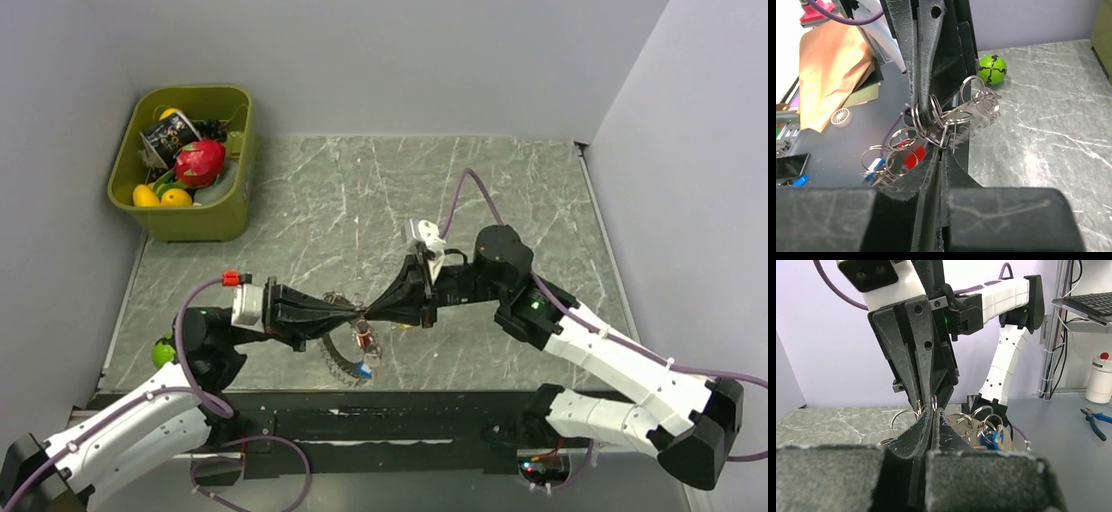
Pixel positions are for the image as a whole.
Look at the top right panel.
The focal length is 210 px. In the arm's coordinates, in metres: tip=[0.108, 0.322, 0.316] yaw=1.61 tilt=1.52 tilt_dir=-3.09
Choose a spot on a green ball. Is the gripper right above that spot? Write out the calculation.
Green ball: pixel (993, 69)
Where the gripper would land: (978, 230)
Gap right in the picture ≈ 0.074 m
Gap up in the picture ≈ 0.359 m
Picture right, in the arm's axes = (cos(yaw), sin(yaw)) = (cos(1.61), sin(1.61)) = (-0.039, 0.999)
Picture up, in the arm's axes = (-sin(yaw), cos(yaw)) = (-0.999, -0.039)
Move = gap right × picture right + gap up × picture up = 0.074 × (-0.039, 0.999) + 0.359 × (-0.999, -0.039) = (-0.362, 0.060) m
New position = tip + move = (0.108, 0.322) + (-0.362, 0.060) = (-0.254, 0.382) m
Length of the move = √((-0.362)² + 0.060²) = 0.367 m
Lined up (within 0.02 m)? 0.367 ≥ 0.02, so no
